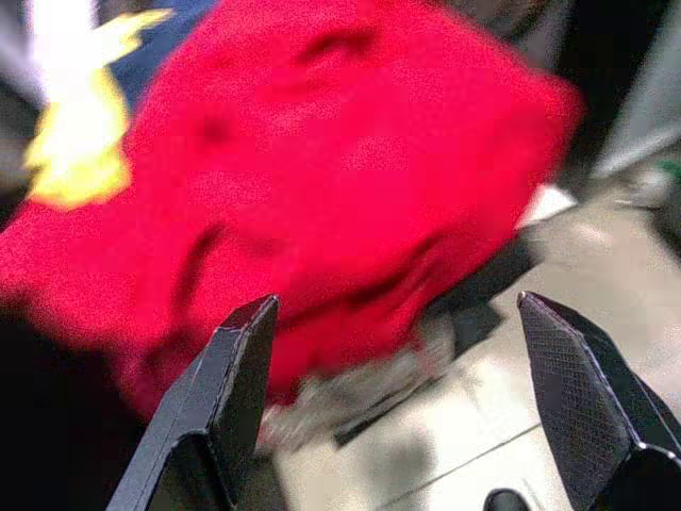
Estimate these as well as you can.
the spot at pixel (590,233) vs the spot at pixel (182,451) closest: The spot at pixel (182,451).
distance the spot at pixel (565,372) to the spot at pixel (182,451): 7 centimeters.
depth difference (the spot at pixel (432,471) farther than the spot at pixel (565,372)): 56 centimeters.
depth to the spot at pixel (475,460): 65 centimeters.
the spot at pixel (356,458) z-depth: 66 centimeters.
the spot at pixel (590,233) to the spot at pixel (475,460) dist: 47 centimeters.
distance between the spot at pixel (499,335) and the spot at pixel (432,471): 24 centimeters.
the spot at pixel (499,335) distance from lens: 73 centimeters.
